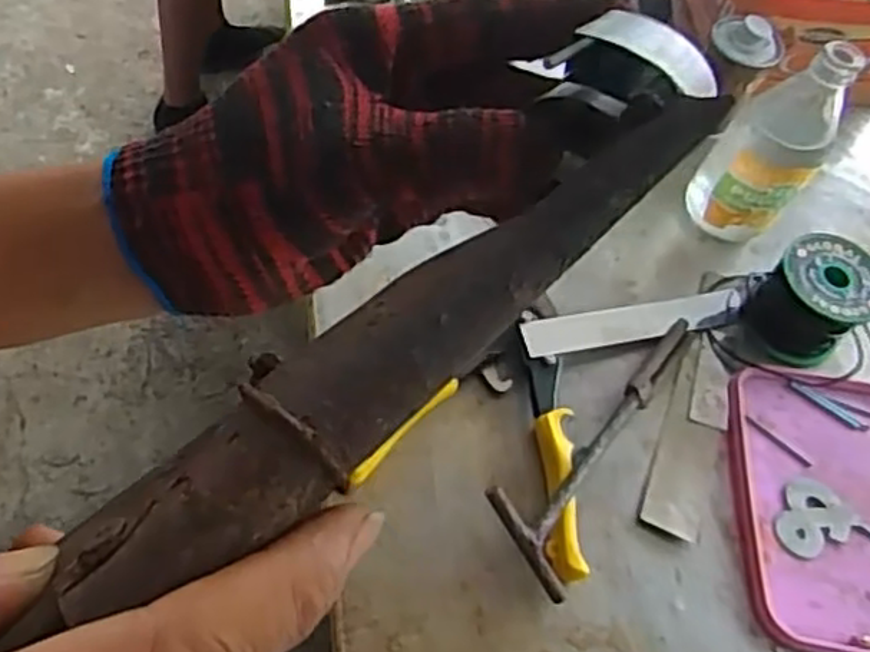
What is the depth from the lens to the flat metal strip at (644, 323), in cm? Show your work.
Edges: (523, 343), (738, 308)
Actual size across the line of sight ≈ 15.4 cm
Size in the image = √((738 - 523)² + (343 - 308)²) = 218 px
Focal length ≈ 880 px
Distance from the camera = focal length × actual size / size in the image = 880 × 15.4 / 218 = 62.2 cm
